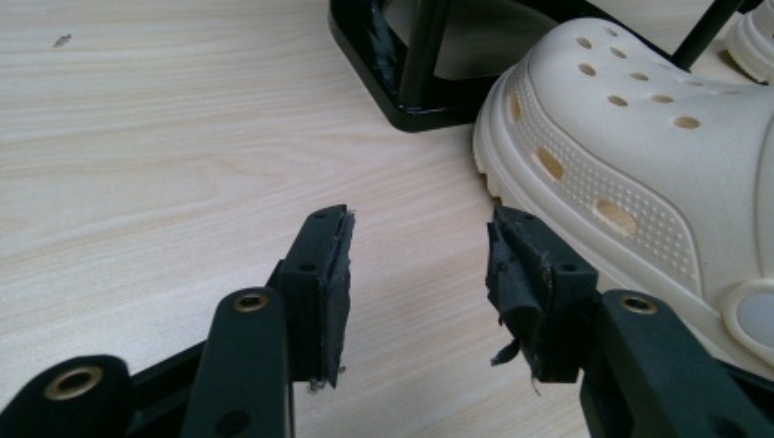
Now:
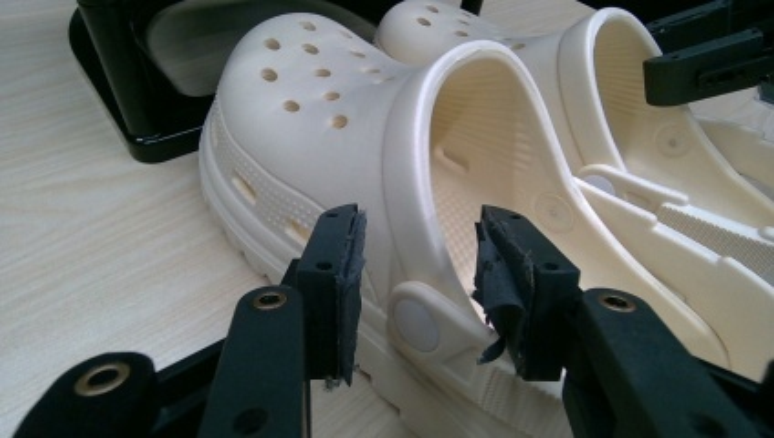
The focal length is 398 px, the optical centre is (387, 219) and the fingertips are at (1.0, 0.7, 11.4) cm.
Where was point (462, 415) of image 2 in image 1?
out of view
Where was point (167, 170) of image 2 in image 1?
[420, 140]
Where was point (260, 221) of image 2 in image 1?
[558, 197]
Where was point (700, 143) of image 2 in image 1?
out of view
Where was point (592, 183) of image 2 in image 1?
out of view
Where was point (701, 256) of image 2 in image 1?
out of view
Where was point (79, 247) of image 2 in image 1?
[361, 192]
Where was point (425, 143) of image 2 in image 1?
out of view
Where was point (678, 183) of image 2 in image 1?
out of view
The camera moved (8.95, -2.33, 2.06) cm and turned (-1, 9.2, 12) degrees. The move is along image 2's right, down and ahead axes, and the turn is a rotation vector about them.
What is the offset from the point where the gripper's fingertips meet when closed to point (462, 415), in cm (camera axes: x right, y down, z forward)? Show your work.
Match in image 1: out of view, so can't triangulate
Depth ≈ 9.9 cm
Right of the camera = (x - centre x) · depth / focal length = (462 - 387) · 9.9 / 398 = 1.9 cm
Down from the camera = (y - centre y) · depth / focal length = (415 - 219) · 9.9 / 398 = 4.9 cm
From the fingertips = (right, down, depth) - fingertips = (1.9, 4.9, 9.9) - (1.0, 0.7, 11.4) = (0.9, 4.2, -1.5) cm
Between the fingers? no
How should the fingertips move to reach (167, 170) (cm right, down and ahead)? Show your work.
Match in image 1: (420, 140)
Lens distortion: small
Corrected for the turn = (420, 140) rotated by (1, -9.2, -12) degrees = (338, 134)
Shift in x = 338 - 167 = 171 px
Pixels from centre = 338 - 387 = -49 px
Depth = (focal length · move right - pixels from centre · move ahead) / shift = (398 · 8.95 - (-49) · 2.06) / 171 = (3562.1 - (-100.94)) / 171 = 3663.04 / 171 = 21.4 cm
Right of the camera = (x - centre x) · depth / focal length = (167 - 387) · 21.4 / 398 = -11.8 cm
Down from the camera = (y - centre y) · depth / focal length = (170 - 219) · 21.4 / 398 = -2.6 cm
From the fingertips = (right, down, depth) - fingertips = (-11.8, -2.6, 21.4) - (1.0, 0.7, 11.4) = (-12.8, -3.3, 10.0) cm
Between the fingers? no
